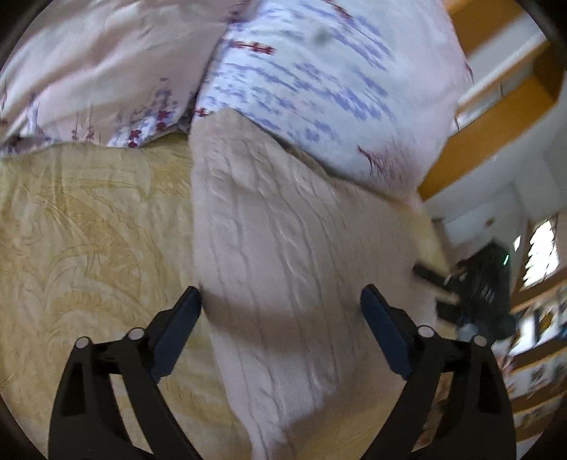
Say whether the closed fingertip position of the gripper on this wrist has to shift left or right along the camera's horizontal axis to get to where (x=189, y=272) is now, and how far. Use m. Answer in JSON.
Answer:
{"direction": "left", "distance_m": 0.062}

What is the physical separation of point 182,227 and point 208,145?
6.3 centimetres

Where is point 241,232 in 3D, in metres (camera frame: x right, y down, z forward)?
(-0.022, 0.000, 0.117)

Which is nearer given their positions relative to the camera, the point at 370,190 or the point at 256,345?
the point at 256,345

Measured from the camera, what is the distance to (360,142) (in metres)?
0.199

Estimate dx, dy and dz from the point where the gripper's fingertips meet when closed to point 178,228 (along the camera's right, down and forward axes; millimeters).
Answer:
(-73, -37, 12)

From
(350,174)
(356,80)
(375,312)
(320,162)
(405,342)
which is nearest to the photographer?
(405,342)

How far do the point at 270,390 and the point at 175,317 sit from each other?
0.201 feet

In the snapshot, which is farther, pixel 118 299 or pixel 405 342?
pixel 118 299

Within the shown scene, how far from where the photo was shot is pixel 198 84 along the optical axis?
14.1 cm

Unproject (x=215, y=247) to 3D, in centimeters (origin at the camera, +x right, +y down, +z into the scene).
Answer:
(-3.6, 0.9, 11.5)

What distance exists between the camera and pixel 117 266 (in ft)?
0.360

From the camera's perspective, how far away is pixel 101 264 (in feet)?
0.340

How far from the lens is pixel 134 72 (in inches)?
3.54

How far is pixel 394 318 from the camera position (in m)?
0.081

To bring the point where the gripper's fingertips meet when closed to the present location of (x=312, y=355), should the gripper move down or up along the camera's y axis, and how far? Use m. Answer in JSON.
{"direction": "down", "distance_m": 0.032}

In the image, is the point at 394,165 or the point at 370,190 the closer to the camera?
the point at 394,165

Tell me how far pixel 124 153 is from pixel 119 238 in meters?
0.077

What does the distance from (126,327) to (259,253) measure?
0.096 m

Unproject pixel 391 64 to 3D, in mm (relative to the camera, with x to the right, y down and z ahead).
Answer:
(106, -163, 146)

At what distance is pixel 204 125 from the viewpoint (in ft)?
0.500

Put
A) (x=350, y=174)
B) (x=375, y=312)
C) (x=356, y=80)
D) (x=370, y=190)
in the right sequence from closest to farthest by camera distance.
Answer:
(x=375, y=312) < (x=356, y=80) < (x=350, y=174) < (x=370, y=190)

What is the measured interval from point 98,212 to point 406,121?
303mm

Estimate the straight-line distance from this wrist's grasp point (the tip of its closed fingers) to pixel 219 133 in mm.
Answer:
120

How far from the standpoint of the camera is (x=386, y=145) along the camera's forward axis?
0.213m

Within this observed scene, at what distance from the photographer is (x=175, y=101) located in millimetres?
134

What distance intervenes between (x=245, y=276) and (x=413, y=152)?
26.4 cm
